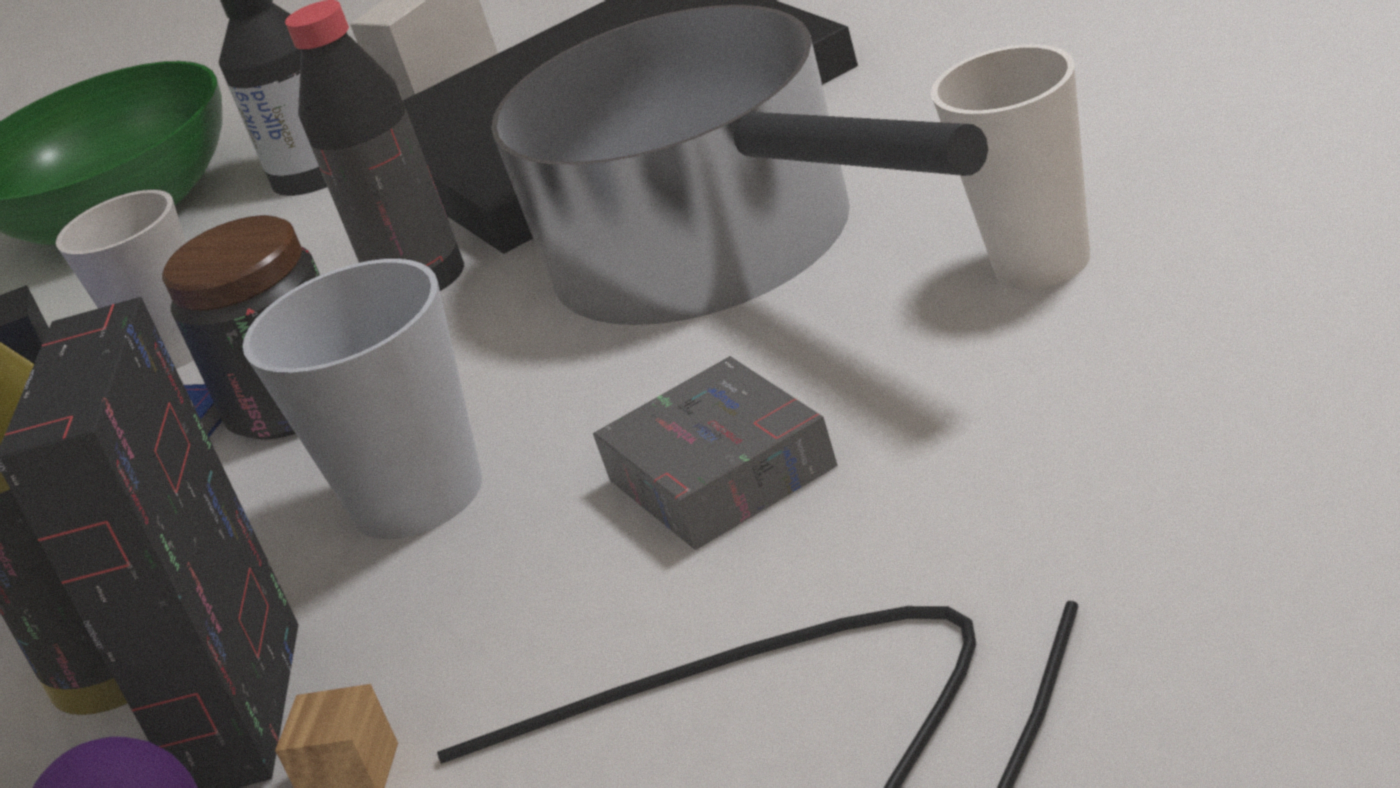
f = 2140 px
Question: how about the pot @ 707,187, is it farther than 60 cm from the camera
Reply YES or NO.
Answer: YES

Question: how about the cup @ 1023,160, is it farther than 41 cm from the camera
Reply YES or NO.
Answer: YES

Question: how about the cube @ 337,740, is it farther than 160 cm from the camera
Reply YES or NO.
Answer: NO

Question: how about the bowl @ 103,139, is it farther than 90 cm from the camera
Reply YES or NO.
Answer: YES

Question: how about the point at 191,698, is it farther than 50 cm from the camera
Reply YES or NO.
Answer: YES

Question: how about the point at 206,654, is it farther than 190 cm from the camera
Reply YES or NO.
Answer: NO

Question: Quick one: how much further out is the point at 699,3 than the point at 619,56? Measure in cm. Leave out the unit.
Answer: 17.7

Question: What's the front-to-back distance from the point at 155,658 to the point at 182,223, relative to the camera? Measure in cm. Leave out the unit.
Answer: 52.9

